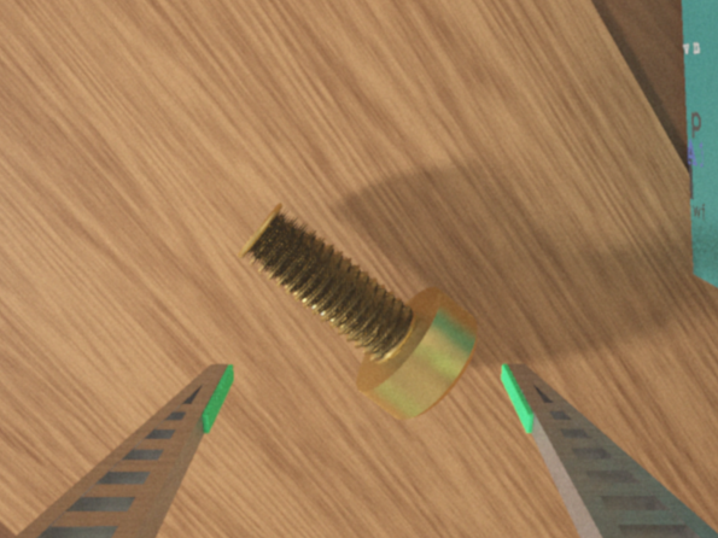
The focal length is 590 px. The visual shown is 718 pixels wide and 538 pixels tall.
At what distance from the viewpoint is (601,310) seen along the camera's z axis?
190mm

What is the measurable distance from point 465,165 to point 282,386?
0.094 m

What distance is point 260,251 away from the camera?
15.7 cm

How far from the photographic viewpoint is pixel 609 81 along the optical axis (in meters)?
0.170

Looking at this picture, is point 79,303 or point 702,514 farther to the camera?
point 702,514

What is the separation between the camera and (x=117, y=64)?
0.170m

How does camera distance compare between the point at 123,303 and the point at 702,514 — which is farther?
the point at 702,514

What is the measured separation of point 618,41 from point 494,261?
73mm

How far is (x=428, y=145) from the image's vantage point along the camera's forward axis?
0.176m

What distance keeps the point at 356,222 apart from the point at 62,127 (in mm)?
91

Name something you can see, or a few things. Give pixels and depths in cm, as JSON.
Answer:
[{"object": "bolt", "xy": [372, 317], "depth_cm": 16.1}]

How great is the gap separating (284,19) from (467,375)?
0.409 feet

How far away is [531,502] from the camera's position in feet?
0.694

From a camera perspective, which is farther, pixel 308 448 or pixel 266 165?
pixel 308 448

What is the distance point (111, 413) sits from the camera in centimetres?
20.2

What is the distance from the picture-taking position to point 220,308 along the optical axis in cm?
19.1

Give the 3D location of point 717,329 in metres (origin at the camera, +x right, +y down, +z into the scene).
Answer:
(0.118, 0.020, 0.192)

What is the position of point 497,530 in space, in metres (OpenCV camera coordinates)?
(0.051, 0.096, 0.215)
